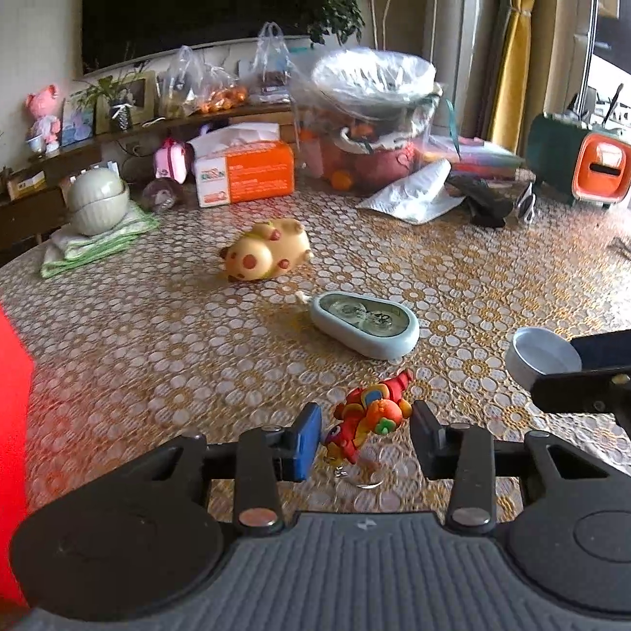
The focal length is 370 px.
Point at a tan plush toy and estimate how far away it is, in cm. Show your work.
Location: (275, 246)
Edge pixels: (224, 263), (307, 236)
Apparent size = sqrt((307 - 224)^2 + (263 - 236)^2) = 87 px
Physical size: about 7.3 cm
Distance from the camera = focal length * physical size / apparent size = 370 * 7.3 / 87 = 31.0 cm
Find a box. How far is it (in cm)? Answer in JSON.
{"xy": [248, 172], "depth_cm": 41.9}
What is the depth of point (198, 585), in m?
0.040
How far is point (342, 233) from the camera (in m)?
0.384
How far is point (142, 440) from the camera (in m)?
0.180
